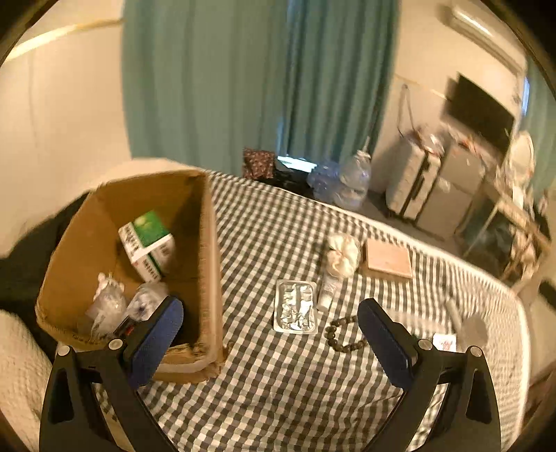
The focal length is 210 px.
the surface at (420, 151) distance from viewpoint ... 112.6 cm
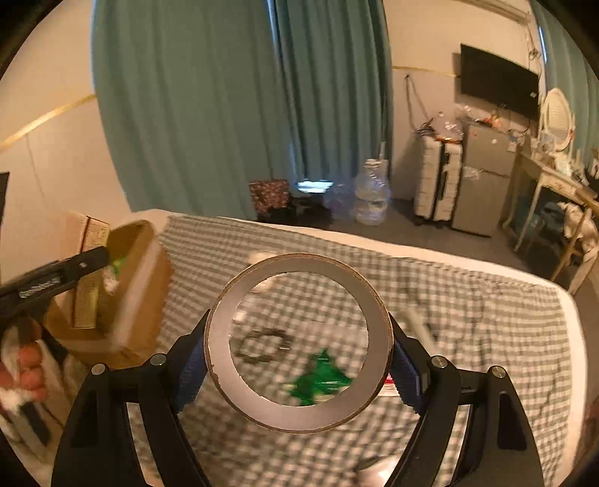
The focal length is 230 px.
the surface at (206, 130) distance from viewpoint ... 105.3 cm
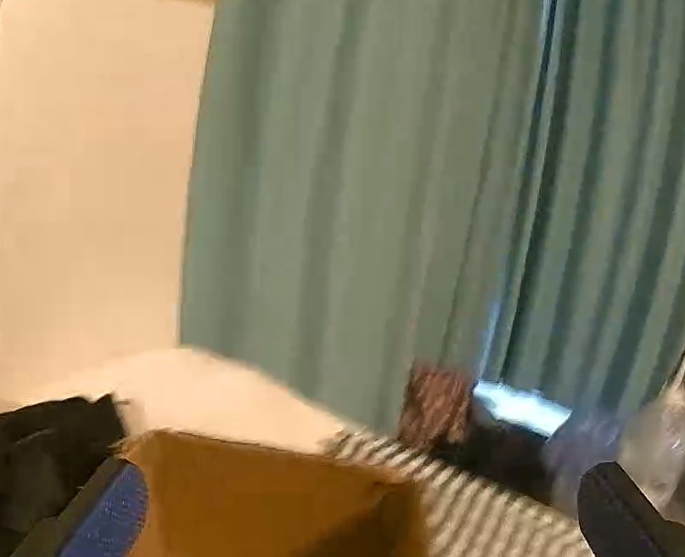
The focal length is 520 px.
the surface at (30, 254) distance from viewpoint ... 56.2 cm
